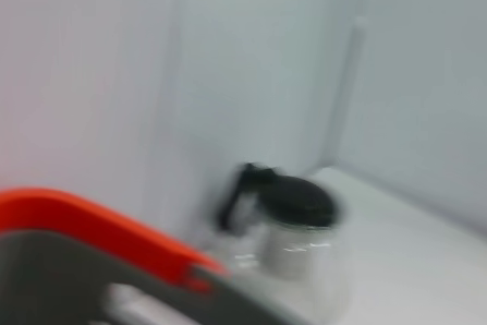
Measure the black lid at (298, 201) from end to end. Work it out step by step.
True size ≈ 7.4 cm
Endpoints: (260, 196), (337, 207)
Size in the image = √((337 - 260)² + (207 - 196)²) = 78 px
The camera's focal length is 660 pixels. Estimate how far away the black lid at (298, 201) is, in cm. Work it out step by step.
Depth = focal length × true size / size in the image = 660 × 7.4 / 78 = 62.6 cm
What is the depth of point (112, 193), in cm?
53.7
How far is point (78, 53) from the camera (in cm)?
45.7
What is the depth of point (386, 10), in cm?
85.8
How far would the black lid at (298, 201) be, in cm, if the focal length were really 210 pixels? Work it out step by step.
Depth = focal length × true size / size in the image = 210 × 7.4 / 78 = 19.9 cm
